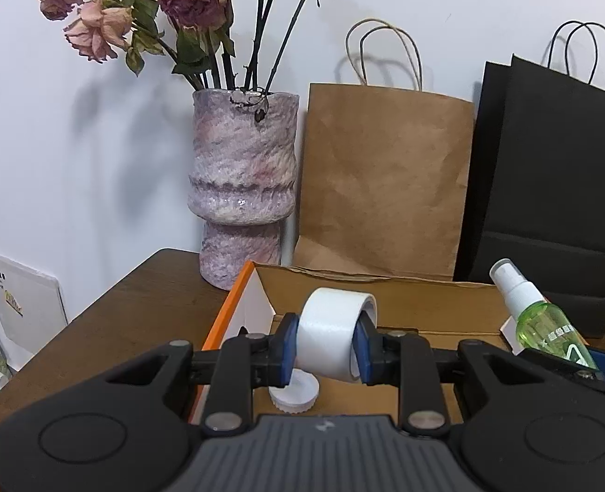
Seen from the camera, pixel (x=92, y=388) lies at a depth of 2.5 inches.
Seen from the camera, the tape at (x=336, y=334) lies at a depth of 5.2 inches.
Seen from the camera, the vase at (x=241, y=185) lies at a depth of 14.1 inches.
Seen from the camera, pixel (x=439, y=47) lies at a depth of 14.7 inches.
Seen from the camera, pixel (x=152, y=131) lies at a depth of 19.3 inches.
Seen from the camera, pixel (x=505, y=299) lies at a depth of 7.1 inches.
